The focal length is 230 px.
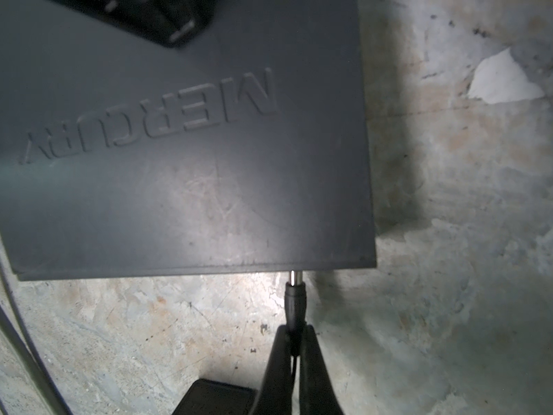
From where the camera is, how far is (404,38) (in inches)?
2.94

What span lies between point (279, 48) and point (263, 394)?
0.089 m

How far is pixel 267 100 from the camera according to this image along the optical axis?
0.069 metres

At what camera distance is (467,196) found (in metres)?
0.078

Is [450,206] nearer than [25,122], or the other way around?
[450,206]

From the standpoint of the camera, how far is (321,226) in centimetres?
7.1

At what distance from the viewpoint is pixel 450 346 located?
3.53 inches

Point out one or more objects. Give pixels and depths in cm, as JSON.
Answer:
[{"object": "Mercury switch", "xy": [169, 162], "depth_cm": 8.5}, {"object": "barrel plug", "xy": [295, 302], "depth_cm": 8.8}]

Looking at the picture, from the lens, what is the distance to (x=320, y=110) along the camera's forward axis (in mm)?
65

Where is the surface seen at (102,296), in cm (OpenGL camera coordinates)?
(-9.9, -4.7, -14.2)

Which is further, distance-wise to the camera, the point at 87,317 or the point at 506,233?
the point at 87,317

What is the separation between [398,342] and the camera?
9.6 cm

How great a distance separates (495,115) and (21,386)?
31.4 centimetres

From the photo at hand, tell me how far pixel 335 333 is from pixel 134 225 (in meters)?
0.094

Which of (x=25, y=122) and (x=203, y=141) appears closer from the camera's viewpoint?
(x=203, y=141)

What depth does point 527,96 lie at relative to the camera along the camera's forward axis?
0.222 ft

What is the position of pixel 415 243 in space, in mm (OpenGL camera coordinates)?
(54, -13, -86)

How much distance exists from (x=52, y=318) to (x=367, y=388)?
0.623 ft
